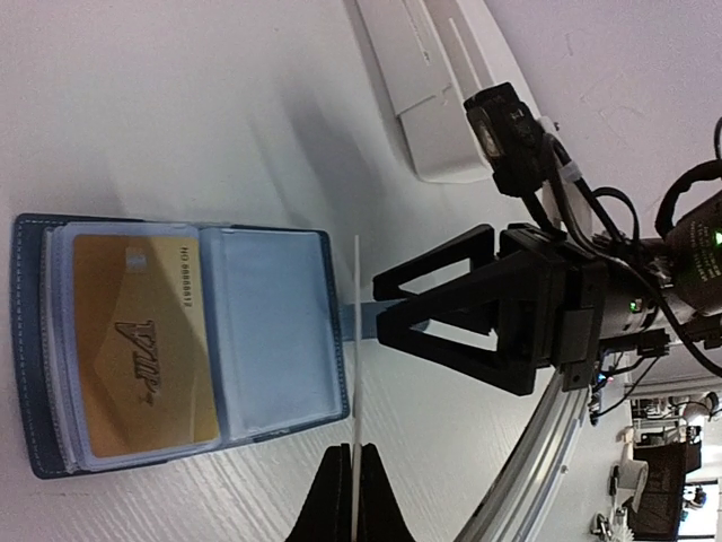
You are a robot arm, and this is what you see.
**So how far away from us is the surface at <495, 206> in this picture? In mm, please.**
Around 390 mm

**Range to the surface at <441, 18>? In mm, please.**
Around 330 mm

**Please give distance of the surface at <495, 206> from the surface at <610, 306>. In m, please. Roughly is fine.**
Around 0.24 m

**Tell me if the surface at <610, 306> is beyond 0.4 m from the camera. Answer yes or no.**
No

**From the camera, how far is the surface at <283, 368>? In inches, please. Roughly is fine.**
Around 7 in

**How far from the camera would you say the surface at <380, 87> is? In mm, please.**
Around 296 mm

